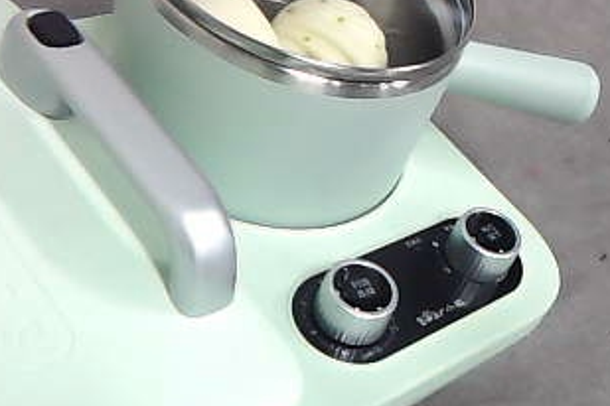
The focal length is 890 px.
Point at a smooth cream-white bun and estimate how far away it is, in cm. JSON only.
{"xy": [320, 28], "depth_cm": 39.5}
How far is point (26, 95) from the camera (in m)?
0.36
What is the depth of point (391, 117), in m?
0.38
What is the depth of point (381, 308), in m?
0.38
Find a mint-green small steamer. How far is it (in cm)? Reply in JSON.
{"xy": [303, 140], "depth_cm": 37.1}
